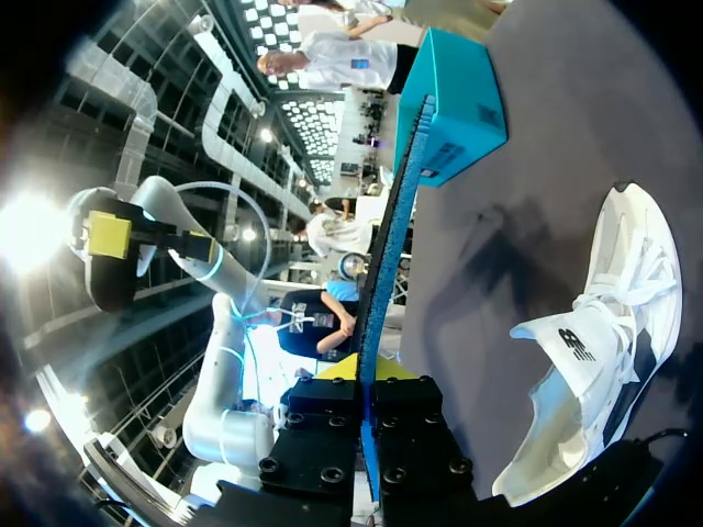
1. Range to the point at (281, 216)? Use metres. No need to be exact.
The point at (281, 216) is at a depth of 7.58 m.
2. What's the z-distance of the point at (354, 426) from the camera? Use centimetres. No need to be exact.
The point at (354, 426) has a depth from the camera of 7 cm.
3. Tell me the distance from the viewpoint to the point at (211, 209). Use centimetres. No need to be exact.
Along the camera's viewing axis, the point at (211, 209) is 489 cm out.
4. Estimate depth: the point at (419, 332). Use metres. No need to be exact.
The point at (419, 332) appears at a camera distance of 0.73 m.
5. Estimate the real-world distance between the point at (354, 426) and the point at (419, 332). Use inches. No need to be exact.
Going straight from the point at (354, 426) to the point at (419, 332) covers 27 in.
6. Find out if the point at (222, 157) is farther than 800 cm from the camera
nope
